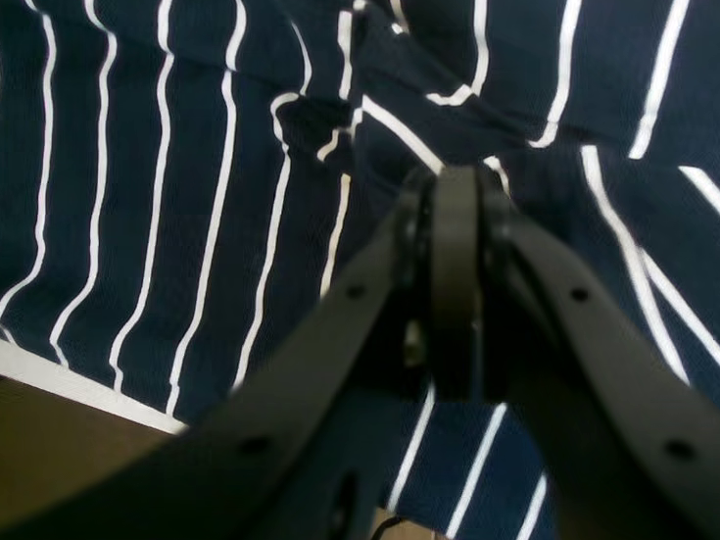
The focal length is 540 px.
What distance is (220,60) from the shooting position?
0.19m

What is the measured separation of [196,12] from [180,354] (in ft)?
0.43

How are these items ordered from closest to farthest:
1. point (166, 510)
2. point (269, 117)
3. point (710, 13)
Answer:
point (166, 510) → point (710, 13) → point (269, 117)

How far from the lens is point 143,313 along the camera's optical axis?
24.3 cm

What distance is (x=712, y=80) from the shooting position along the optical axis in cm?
13.1

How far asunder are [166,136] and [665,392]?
0.20 meters

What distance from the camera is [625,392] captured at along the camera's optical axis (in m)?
0.06

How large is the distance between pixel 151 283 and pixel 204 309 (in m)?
0.03

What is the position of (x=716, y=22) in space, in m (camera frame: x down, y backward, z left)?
(-0.067, -0.127, -0.095)

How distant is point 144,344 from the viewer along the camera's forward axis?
0.805 ft

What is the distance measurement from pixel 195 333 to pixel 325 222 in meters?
0.08

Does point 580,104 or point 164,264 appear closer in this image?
point 580,104

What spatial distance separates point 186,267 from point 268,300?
3.7 centimetres

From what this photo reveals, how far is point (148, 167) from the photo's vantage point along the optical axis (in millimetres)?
222

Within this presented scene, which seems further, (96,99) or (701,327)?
(96,99)

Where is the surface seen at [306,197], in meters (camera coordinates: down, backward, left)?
(-0.026, -0.200, 0.018)

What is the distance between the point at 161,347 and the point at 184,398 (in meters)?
0.02

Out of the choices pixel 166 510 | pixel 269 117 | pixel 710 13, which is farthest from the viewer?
pixel 269 117

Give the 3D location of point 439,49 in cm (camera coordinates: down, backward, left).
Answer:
(-6.5, -15.4, -2.3)

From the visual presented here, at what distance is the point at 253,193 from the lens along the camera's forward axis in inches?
8.19

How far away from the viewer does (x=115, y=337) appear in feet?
0.82

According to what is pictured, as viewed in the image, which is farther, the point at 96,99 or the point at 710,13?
the point at 96,99

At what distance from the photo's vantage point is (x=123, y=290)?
0.24m
